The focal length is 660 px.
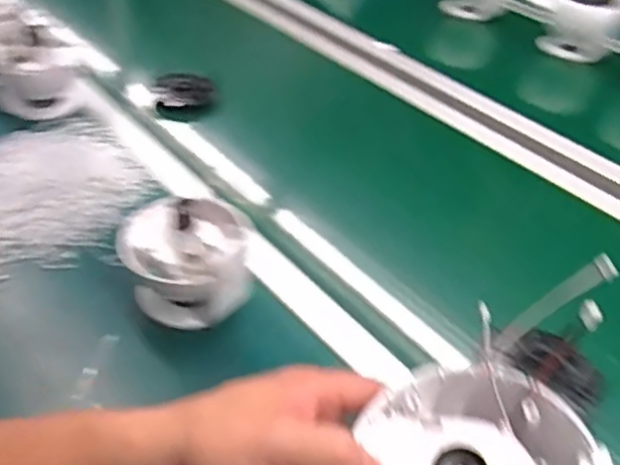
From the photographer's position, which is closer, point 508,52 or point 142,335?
point 142,335

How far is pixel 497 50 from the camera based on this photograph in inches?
55.21

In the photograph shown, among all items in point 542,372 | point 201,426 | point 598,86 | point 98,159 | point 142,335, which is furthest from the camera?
point 598,86

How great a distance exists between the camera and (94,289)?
67.3 cm

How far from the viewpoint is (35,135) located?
0.833m

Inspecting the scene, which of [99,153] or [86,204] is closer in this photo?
[86,204]

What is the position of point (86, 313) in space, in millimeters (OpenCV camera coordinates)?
(-231, 84, 669)

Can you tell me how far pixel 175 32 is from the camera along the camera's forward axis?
1612 mm

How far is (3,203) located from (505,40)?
1058mm

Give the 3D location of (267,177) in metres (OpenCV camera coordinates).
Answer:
(-0.110, -0.142, 1.693)

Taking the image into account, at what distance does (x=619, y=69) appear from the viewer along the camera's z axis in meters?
1.202

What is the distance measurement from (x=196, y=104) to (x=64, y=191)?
11.41 inches

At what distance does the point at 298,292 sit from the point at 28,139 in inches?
16.44

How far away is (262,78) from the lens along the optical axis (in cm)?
154.0

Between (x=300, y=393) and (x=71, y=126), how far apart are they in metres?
0.665

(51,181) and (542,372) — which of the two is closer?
(542,372)

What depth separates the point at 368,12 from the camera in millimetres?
1564

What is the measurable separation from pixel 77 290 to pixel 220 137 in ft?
3.333

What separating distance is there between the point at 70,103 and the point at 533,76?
89.3 cm

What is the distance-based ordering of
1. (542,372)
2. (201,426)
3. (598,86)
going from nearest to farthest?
1. (201,426)
2. (542,372)
3. (598,86)

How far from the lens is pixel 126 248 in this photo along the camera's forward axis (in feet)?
1.985

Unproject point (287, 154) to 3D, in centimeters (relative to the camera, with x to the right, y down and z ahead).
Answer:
(-5.7, -19.5, 164.2)

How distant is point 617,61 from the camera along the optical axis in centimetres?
120.2
